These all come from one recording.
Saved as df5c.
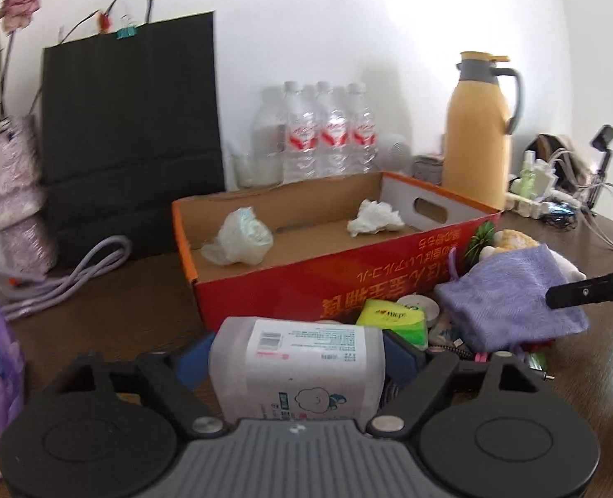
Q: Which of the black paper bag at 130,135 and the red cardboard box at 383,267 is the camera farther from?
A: black paper bag
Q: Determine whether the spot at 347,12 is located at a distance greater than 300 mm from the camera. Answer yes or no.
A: yes
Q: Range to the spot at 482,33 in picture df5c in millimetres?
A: 630
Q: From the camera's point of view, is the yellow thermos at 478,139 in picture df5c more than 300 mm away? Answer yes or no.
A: yes
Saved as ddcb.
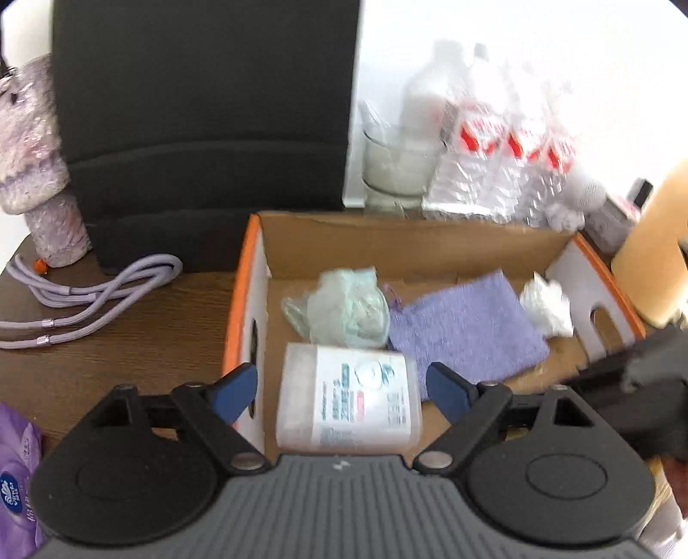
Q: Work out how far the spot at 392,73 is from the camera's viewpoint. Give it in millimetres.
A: 283
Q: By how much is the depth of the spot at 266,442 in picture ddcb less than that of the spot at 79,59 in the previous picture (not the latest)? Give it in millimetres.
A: 73
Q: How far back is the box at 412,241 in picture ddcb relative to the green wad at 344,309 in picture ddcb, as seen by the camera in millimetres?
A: 64
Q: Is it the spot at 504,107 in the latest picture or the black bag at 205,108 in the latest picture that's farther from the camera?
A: spot at 504,107 in the latest picture
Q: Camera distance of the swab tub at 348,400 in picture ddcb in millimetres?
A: 176
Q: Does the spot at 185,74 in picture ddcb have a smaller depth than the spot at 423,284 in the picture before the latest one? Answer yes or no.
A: yes
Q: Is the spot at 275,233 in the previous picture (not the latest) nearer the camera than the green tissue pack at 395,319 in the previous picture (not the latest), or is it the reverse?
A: green tissue pack at 395,319 in the previous picture (not the latest)
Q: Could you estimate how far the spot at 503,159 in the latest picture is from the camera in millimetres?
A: 310
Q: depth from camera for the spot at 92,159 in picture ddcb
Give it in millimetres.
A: 198
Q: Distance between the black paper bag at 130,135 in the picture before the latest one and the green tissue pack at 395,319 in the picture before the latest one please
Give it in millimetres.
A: 371
